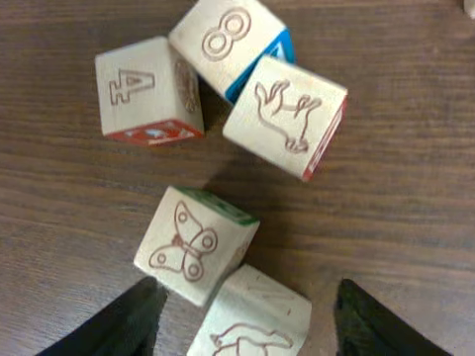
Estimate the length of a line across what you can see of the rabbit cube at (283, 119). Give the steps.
Actual size ≈ 3.1 cm
Edge pixels: (263, 158), (310, 72)
Size in pixels = √((310 − 263)² + (158 − 72)²) = 98 px
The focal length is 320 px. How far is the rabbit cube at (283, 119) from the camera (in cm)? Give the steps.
Depth = focal length × actual size ÷ size in pixels = 320 × 3.1 ÷ 98 = 10.1 cm
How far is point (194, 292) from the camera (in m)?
0.106
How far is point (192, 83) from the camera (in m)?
0.133
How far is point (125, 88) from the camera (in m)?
0.117
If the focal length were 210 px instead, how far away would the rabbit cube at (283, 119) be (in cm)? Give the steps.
Depth = focal length × actual size ÷ size in pixels = 210 × 3.1 ÷ 98 = 6.6 cm
